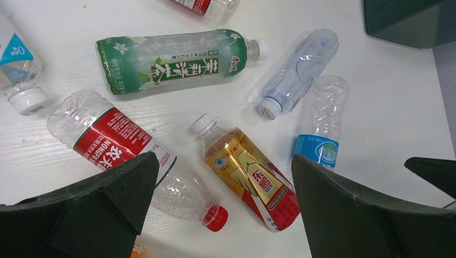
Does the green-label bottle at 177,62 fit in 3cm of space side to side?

no

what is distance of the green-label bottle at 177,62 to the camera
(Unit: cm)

27.1cm.

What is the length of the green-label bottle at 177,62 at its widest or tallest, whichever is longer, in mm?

Around 203mm long.

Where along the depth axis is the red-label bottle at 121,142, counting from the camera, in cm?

Approximately 23.9cm.

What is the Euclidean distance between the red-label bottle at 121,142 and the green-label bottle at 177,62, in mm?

Best guess: 110mm.

